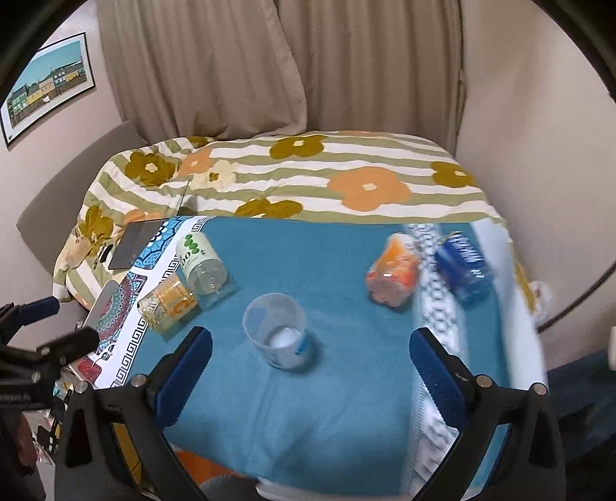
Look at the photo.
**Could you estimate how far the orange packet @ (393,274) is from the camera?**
roughly 264 millimetres

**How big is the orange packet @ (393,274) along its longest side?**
roughly 90 millimetres

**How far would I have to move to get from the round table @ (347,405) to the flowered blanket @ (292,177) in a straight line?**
roughly 817 millimetres

